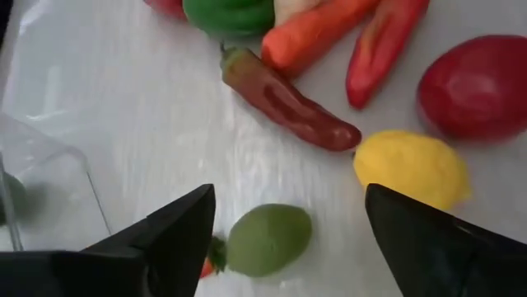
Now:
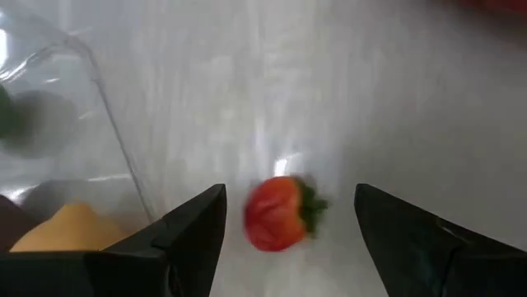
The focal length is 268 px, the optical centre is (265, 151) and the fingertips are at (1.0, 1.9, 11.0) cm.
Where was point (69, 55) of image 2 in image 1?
[69, 159]
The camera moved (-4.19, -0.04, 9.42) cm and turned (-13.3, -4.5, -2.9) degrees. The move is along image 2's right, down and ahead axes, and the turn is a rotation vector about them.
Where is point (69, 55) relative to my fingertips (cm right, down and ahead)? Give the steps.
In image 1: (69, 159)
Lens distortion: small
Without the rotation = (69, 159) rotated by (13.3, 4.5, 2.9) degrees = (97, 88)
Disparity in y = 88 - 55 = 33 px
Pixels from centre = 88 - 151 = -63 px
Depth = (focal length * move down - pixels from centre * move ahead) / disparity = (268 * (-0.04) - (-63) * 9.42) / 33 = (-10.72 - (-593.46)) / 33 = 582.74 / 33 = 17.7 cm
Right of the camera: about -13.2 cm
Down from the camera: about -6.4 cm
Offset = (right, down, depth) - fingertips = (-13.2, -6.4, 17.7) - (1.0, 1.9, 11.0) = (-14.2, -8.3, 6.7) cm
Between the fingers? no
